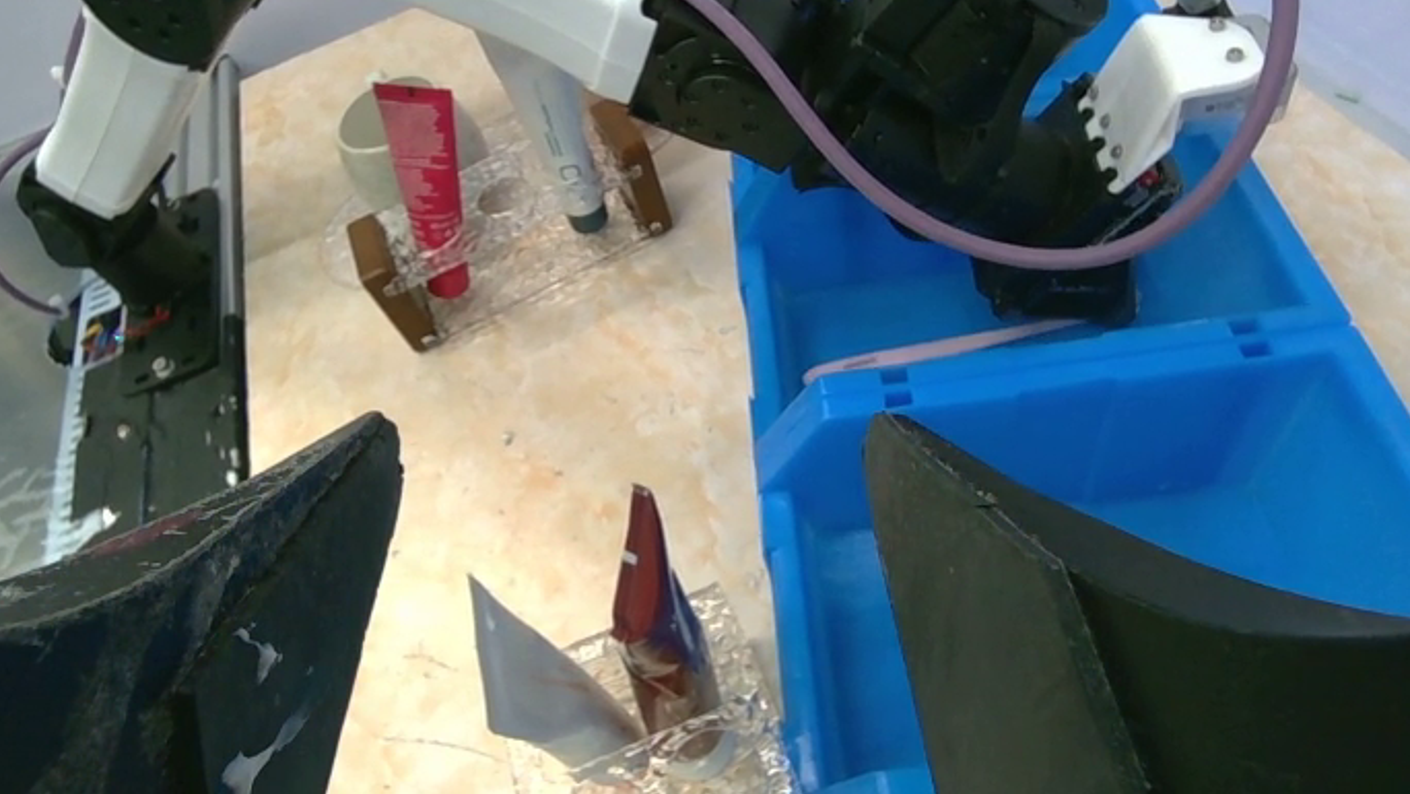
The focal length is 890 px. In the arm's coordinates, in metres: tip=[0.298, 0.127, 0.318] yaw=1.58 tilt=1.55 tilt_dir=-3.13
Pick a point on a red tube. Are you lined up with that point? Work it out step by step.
Red tube: pixel (413, 106)
Spot straight below the gripper: (788, 791)
Error right in the picture ≈ -0.166 m
Error up in the picture ≈ 0.319 m
Picture right, in the arm's axes = (cos(yaw), sin(yaw)) = (cos(1.58), sin(1.58)) = (-0.009, 1.000)
Picture up, in the arm's axes = (-sin(yaw), cos(yaw)) = (-1.000, -0.009)
Move = error right × picture right + error up × picture up = -0.166 × (-0.009, 1.000) + 0.319 × (-1.000, -0.009) = (-0.318, -0.169) m
Target = tip + move = (0.298, 0.127) + (-0.318, -0.169) = (-0.020, -0.042) m
Length of the move = √((-0.318)² + (-0.169)²) = 0.360 m
Lined up (within 0.02 m)? 0.360 ≥ 0.02, so no
